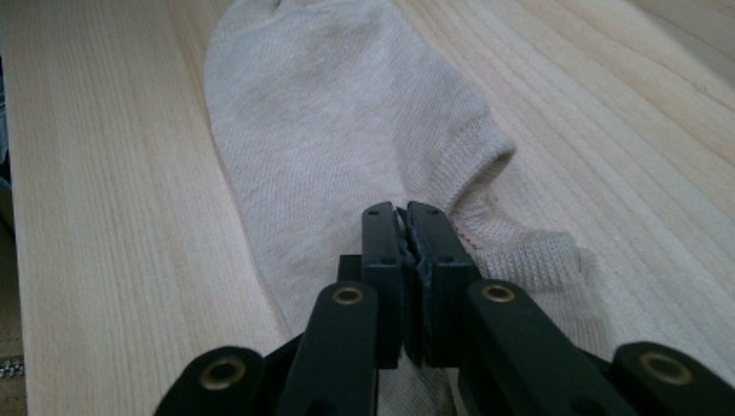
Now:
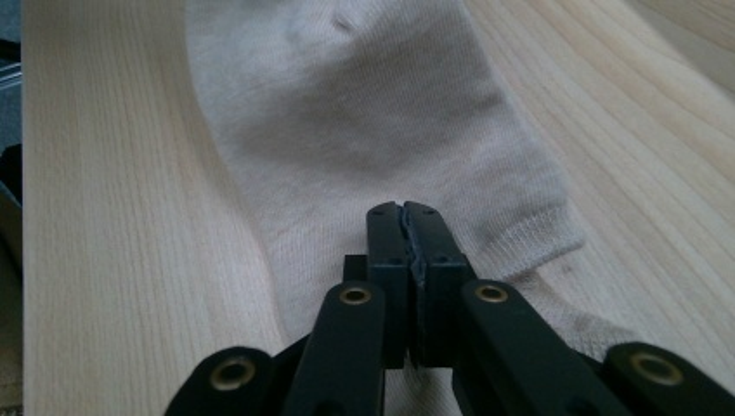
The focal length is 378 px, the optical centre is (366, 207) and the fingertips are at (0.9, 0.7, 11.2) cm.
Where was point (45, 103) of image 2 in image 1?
[25, 98]
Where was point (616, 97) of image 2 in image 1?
[546, 35]
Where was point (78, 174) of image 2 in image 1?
[57, 158]
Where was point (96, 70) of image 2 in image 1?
[67, 64]
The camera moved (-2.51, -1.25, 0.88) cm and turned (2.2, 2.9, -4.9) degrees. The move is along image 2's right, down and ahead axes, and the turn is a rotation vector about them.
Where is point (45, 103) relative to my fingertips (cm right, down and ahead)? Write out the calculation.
In image 1: (25, 98)
Lens distortion: small
Without the rotation = (25, 98) rotated by (-2.2, -2.9, 4.9) degrees = (4, 78)
Shift in x = 4 − 45 = -41 px
Pixels from centre = 4 − 366 = -362 px
Depth = (focal length × move right − pixels from centre × move ahead) ÷ shift = (378 × (-2.51) − (-362) × 0.88) ÷ (-41) = (-948.78 − (-318.56)) ÷ (-41) = -630.22 ÷ (-41) = 15.4 cm
Right of the camera = (x − centre x) × depth ÷ focal length = (45 − 366) × 15.4 ÷ 378 = -13.1 cm
Down from the camera = (y − centre y) × depth ÷ focal length = (103 − 207) × 15.4 ÷ 378 = -4.2 cm
Offset = (right, down, depth) − fingertips = (-13.1, -4.2, 15.4) − (0.9, 0.7, 11.2) = (-14.0, -4.9, 4.2) cm
Would closing now pinch that exact spot? no
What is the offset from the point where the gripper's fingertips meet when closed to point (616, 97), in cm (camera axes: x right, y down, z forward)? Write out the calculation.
In image 1: (546, 35)
Lens distortion: small
Without the rotation = (546, 35) rotated by (-2.2, -2.9, 4.9) degrees = (533, 70)
Shift in x = 533 − 616 = -83 px
Pixels from centre = 533 − 366 = 167 px
Depth = (focal length × move right − pixels from centre × move ahead) ÷ shift = (378 × (-2.51) − 167 × 0.88) ÷ (-83) = (-948.78 − 146.96) ÷ (-83) = -1095.74 ÷ (-83) = 13.2 cm
Right of the camera = (x − centre x) × depth ÷ focal length = (616 − 366) × 13.2 ÷ 378 = 8.7 cm
Down from the camera = (y − centre y) × depth ÷ focal length = (97 − 207) × 13.2 ÷ 378 = -3.8 cm
Offset = (right, down, depth) − fingertips = (8.7, -3.8, 13.2) − (0.9, 0.7, 11.2) = (7.8, -4.5, 2.0) cm
Would closing now pinch that exact spot? no
